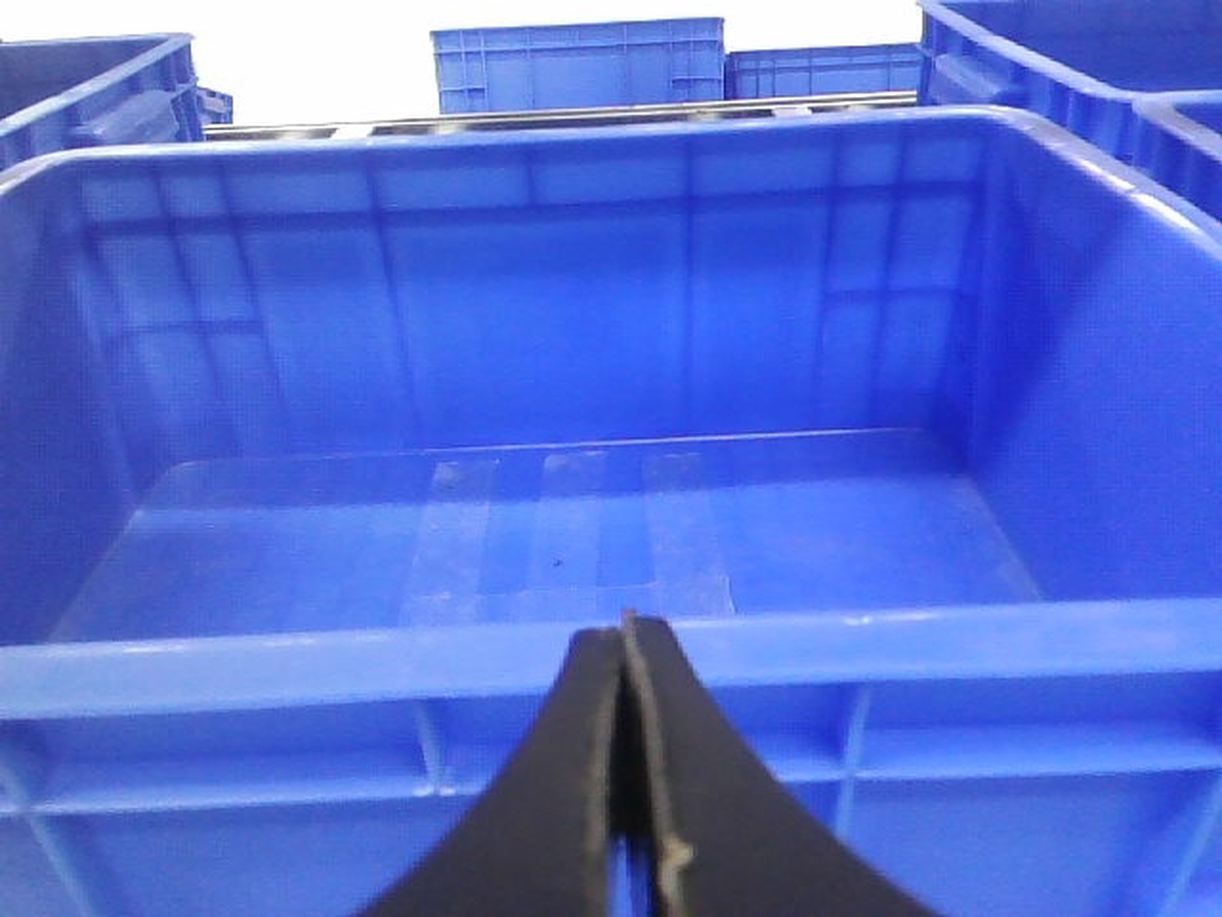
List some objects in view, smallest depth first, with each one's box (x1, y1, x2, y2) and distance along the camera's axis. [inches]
blue plastic bin: [1136, 92, 1222, 220]; 13.9 in
blue plastic bin: [0, 109, 1222, 917]; 18.3 in
blue plastic bin: [0, 34, 202, 168]; 20.0 in
blue plastic bin: [918, 0, 1222, 160]; 25.6 in
blue plastic bin: [432, 19, 724, 115]; 45.4 in
blue plastic bin: [726, 44, 922, 99]; 52.7 in

